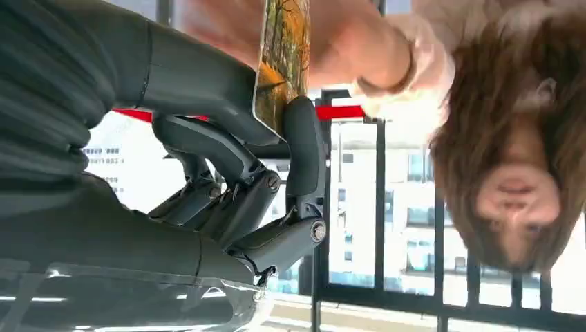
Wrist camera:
Under 150 centimeters from the camera, the spot at pixel column 381, row 247? (yes/no)
Answer: No.
How far is the spot at pixel column 381, row 247 from the spot at pixel column 463, row 301 (centimetres)? Just the number.
Answer: 93
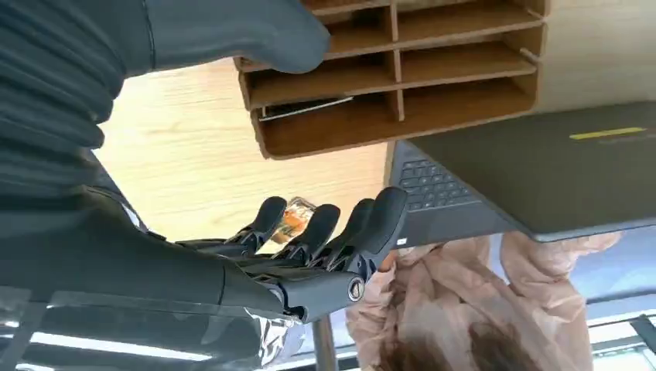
Under 40 centimeters from the camera, the spot at pixel column 440, row 228? (yes/no)
Answer: No.
How far is the card at pixel column 292, row 217 from the spot at pixel column 440, row 228 (centimetres)? Just the number.
Answer: 25
